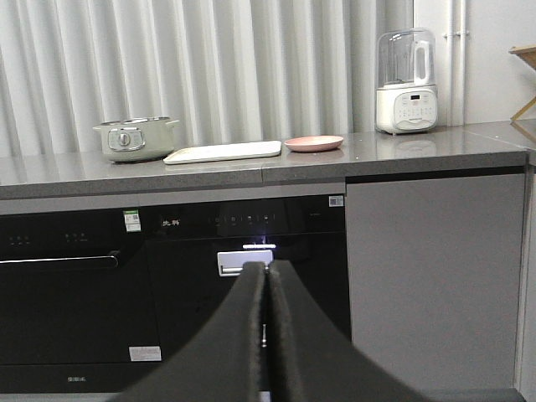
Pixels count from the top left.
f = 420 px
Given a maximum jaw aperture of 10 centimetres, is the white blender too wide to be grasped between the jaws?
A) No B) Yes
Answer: B
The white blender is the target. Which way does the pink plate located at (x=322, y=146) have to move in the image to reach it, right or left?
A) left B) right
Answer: B
